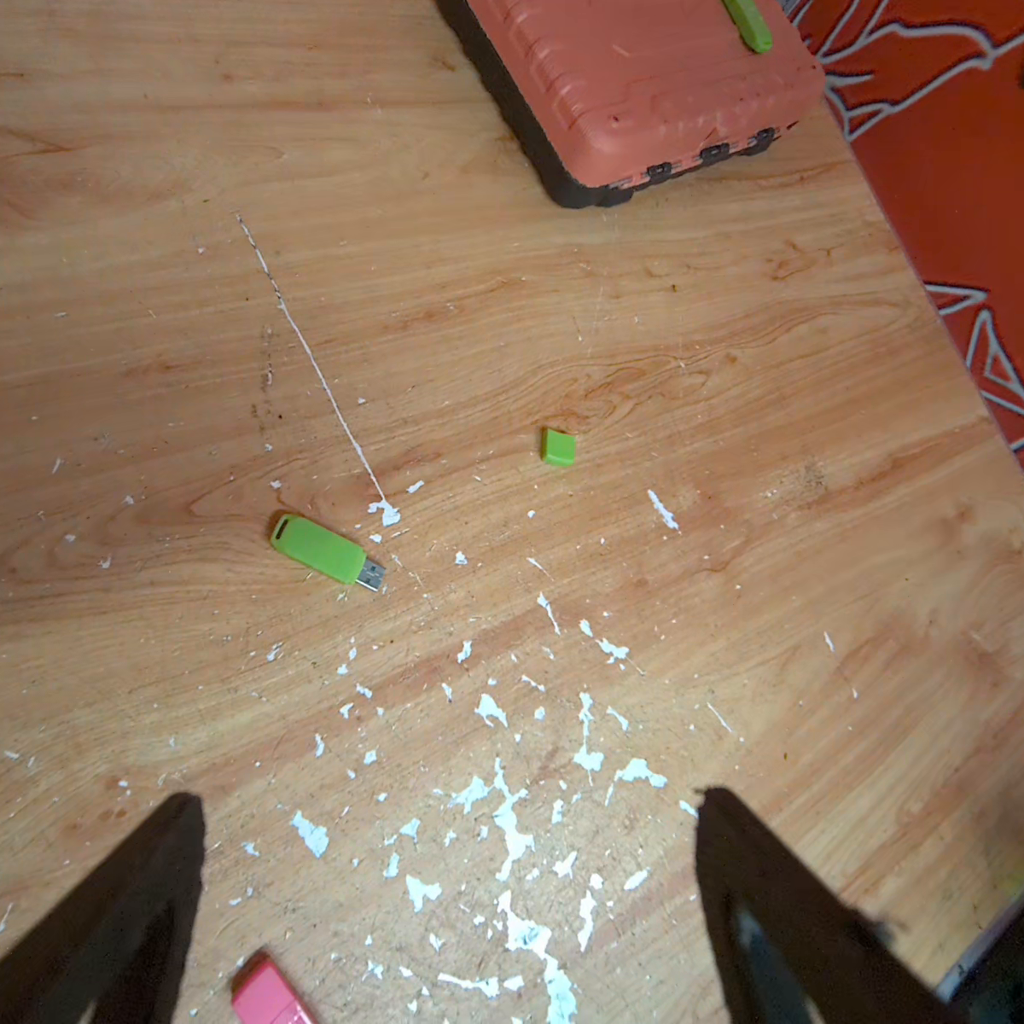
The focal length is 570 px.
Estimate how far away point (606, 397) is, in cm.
36.4
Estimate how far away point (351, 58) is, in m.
0.370
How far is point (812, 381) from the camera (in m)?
0.435
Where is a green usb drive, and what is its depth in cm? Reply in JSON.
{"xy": [307, 542], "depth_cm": 27.2}
